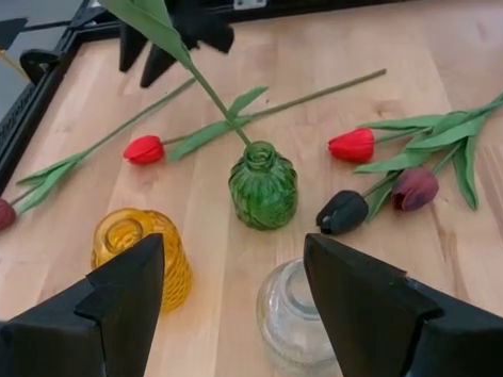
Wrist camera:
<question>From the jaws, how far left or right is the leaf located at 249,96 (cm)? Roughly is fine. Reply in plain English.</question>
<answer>4 centimetres right to line up with the leaf located at 249,96.</answer>
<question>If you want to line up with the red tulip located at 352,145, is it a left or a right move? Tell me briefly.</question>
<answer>The red tulip located at 352,145? right.</answer>
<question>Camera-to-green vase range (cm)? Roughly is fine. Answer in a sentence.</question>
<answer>The depth is 30 centimetres.</answer>
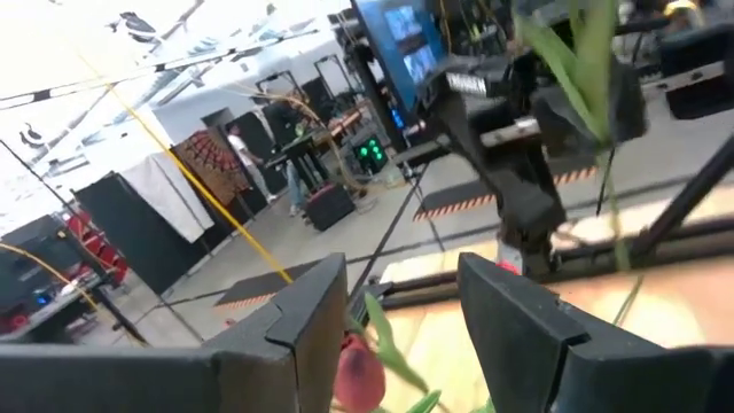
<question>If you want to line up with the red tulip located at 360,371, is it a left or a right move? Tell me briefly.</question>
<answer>The red tulip located at 360,371? left.</answer>
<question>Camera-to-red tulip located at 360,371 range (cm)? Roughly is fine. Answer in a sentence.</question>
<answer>The depth is 21 centimetres.</answer>
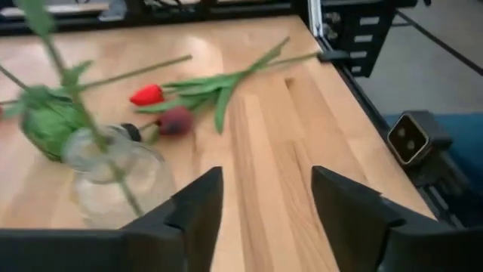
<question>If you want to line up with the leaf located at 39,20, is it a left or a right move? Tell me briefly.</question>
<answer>The leaf located at 39,20? left.</answer>
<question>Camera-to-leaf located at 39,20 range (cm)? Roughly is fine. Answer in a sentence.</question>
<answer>The depth is 16 centimetres.</answer>
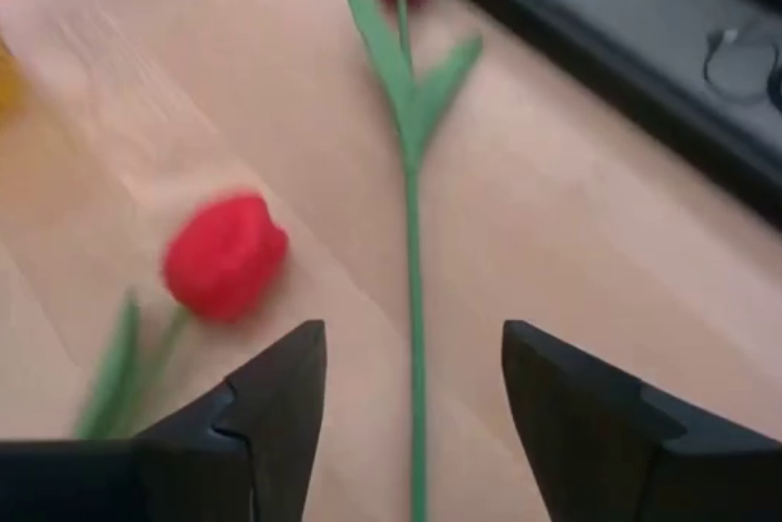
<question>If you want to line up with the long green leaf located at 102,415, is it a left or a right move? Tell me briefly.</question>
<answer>The long green leaf located at 102,415? left.</answer>
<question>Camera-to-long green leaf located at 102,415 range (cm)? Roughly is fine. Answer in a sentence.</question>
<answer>The depth is 14 centimetres.</answer>
